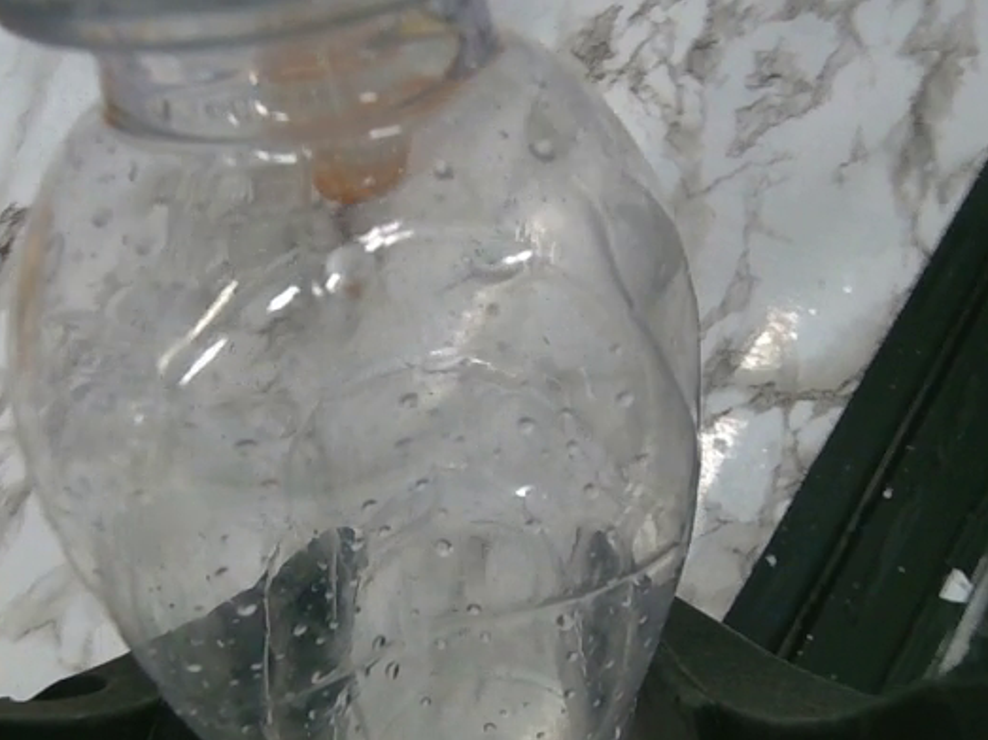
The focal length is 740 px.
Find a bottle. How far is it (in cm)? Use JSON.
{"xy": [356, 333], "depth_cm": 35.0}
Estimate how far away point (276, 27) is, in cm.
36.0
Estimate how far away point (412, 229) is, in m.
0.36
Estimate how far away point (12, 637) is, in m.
0.32
